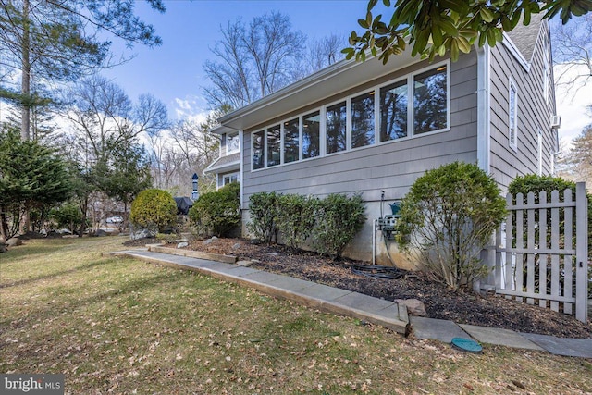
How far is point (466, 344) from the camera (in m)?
2.284
